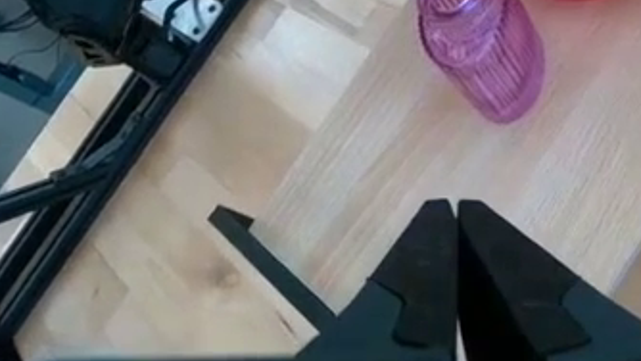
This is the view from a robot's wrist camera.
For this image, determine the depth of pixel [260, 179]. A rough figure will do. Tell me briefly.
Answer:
Close to 0.61 meters.
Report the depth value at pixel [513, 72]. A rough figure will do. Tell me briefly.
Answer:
It's about 0.29 meters away.
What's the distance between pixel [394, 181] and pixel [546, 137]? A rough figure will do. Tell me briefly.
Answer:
Roughly 0.09 meters.
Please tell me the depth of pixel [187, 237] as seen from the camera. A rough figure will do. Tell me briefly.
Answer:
Roughly 0.64 meters.
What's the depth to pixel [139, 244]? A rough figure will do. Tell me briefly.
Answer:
About 0.68 meters from the camera.
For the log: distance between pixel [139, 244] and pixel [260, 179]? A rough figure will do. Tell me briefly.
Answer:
The distance is about 0.16 meters.
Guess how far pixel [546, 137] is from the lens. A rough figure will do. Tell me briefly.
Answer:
Roughly 0.31 meters from the viewpoint.
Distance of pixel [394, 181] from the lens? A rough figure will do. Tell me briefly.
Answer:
Estimated at 0.35 meters.
